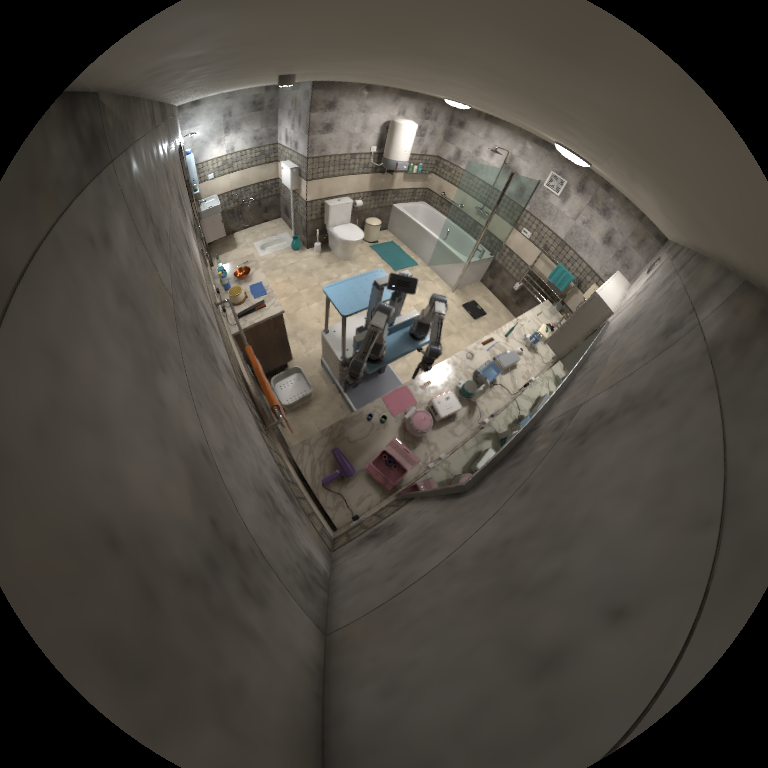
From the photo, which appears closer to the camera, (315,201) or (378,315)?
(378,315)

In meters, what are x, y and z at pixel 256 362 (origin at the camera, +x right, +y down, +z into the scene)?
(-0.612, -0.103, 1.152)

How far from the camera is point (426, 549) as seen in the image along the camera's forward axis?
350 millimetres

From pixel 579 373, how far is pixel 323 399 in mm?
2226

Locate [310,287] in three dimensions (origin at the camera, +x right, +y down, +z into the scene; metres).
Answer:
(-0.954, -1.253, 3.151)

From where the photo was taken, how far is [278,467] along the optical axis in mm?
839

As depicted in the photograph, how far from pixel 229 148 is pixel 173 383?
14.198ft

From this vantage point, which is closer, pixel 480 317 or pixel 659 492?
pixel 659 492

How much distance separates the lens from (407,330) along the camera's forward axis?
1.78m

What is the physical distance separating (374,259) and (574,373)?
137.81 inches

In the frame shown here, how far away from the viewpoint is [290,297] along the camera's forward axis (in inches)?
119.17

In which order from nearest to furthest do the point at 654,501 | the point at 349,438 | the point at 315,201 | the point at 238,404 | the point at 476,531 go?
the point at 654,501 < the point at 476,531 < the point at 238,404 < the point at 349,438 < the point at 315,201

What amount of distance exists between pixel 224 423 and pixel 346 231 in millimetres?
3443

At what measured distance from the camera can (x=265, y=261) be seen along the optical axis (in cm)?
325.9

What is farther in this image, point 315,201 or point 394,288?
point 315,201

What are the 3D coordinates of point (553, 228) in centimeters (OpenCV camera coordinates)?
(211.6, -194.1, 237.9)

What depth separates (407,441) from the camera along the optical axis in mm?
1608

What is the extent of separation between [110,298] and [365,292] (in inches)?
66.10

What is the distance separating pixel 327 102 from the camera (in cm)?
161.6

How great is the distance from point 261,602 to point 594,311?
1895 mm

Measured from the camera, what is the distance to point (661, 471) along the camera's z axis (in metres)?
0.11

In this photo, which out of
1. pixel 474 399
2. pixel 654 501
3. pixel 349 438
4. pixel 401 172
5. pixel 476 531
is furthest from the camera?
pixel 401 172

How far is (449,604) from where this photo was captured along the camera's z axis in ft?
0.57
